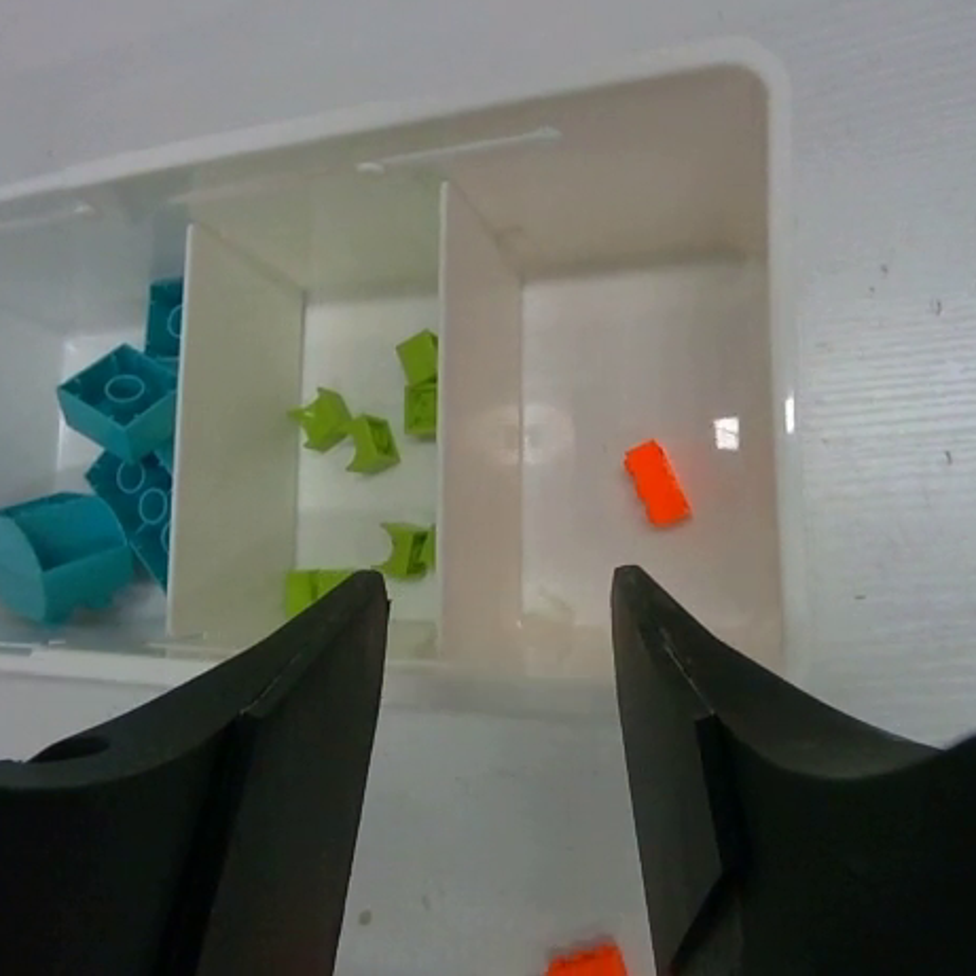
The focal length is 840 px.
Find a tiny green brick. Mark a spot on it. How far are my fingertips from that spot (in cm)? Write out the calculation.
Where the fingertips would meet: pixel (497, 586), depth ≈ 14.9 cm
Tiny green brick: pixel (422, 396), depth ≈ 27.8 cm
Forward = object depth − fingertip depth = 27.8 − 14.9 = 12.9 cm
Right of the fingertips ≈ -3.0 cm
Down from the fingertips ≈ -4.6 cm
Straight-line distance = √(forward² + right² + down²) = √(12.9² + (-3.0)² + (-4.6)²) = 14.0 cm
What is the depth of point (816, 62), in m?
0.263
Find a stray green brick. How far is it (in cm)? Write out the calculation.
Location: (375, 445)
Opposite edges: (373, 418), (373, 473)
Size in pixels = 473 − 418 = 55 px
Physical size ≈ 1.9 cm
Distance from the camera = focal length × physical size / size in pixels = 840 × 1.9 / 55 = 29.0 cm
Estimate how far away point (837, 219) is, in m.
0.256
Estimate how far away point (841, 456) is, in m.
0.249
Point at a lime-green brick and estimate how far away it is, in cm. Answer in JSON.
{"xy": [322, 418], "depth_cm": 29.2}
